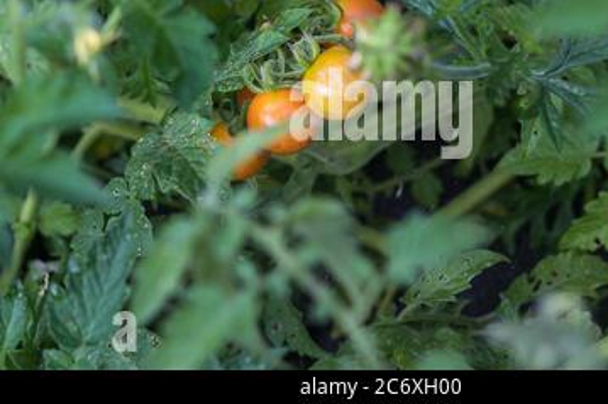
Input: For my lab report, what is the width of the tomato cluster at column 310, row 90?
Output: 4.4 cm
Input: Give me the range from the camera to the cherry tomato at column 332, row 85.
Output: 81.4 cm
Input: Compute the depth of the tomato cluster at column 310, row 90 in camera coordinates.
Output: 82.3 cm
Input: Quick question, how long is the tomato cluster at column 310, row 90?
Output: 9.6 cm
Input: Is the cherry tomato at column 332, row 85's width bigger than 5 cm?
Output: No
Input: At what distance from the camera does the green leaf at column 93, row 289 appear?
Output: 74.5 cm
